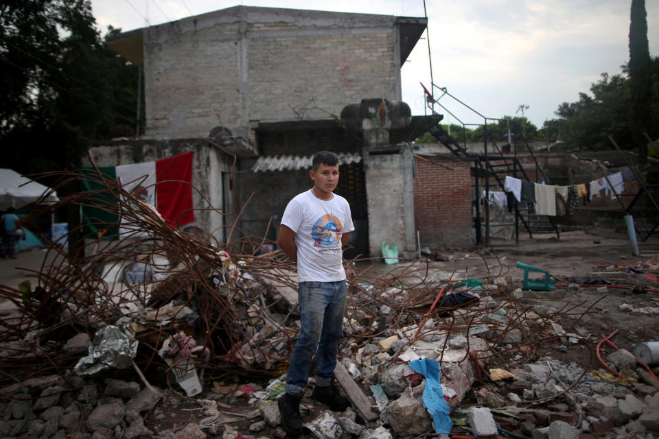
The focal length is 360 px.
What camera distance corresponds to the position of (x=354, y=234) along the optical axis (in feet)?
28.2

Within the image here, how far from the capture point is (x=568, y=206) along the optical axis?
14.4 m

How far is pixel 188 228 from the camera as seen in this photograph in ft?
25.5

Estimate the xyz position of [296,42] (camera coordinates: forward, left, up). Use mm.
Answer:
(11617, 1049, 5709)

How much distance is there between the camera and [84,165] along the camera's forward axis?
8219mm

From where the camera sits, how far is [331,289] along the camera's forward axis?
2.32 meters

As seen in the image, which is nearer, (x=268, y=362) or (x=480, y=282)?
(x=268, y=362)

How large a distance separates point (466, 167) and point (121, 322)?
10.6 m

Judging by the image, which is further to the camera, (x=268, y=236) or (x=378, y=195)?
(x=268, y=236)

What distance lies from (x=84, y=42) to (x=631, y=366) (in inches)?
682

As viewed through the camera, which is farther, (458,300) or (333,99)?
(333,99)

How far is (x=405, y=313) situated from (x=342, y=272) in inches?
67.6

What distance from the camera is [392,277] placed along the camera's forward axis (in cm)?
432

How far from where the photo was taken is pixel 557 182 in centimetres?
1945

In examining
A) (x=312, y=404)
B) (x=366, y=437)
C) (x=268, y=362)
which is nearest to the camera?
(x=366, y=437)

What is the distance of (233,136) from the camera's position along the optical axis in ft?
29.1

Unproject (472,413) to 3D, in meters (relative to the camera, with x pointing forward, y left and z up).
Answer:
(2.13, -0.84, -1.14)

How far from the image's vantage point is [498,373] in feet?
8.86

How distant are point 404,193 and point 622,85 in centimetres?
2554

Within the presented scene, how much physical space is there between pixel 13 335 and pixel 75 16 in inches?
547

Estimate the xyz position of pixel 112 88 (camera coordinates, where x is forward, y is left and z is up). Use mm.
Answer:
(16359, 9813, 5956)

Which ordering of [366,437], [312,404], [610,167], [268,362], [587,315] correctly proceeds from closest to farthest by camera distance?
1. [366,437]
2. [312,404]
3. [268,362]
4. [587,315]
5. [610,167]

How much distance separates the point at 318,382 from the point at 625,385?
2.08 m
